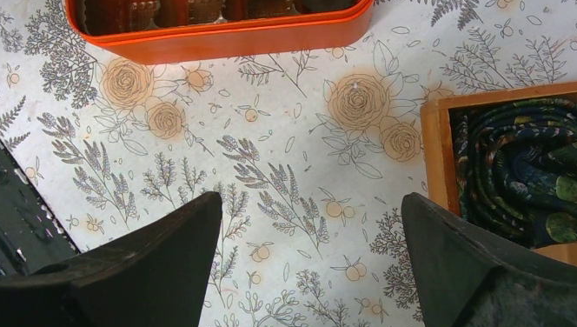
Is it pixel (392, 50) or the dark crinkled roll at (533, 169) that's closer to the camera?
The dark crinkled roll at (533, 169).
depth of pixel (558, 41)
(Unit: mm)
242 mm.
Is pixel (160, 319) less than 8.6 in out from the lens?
Yes.
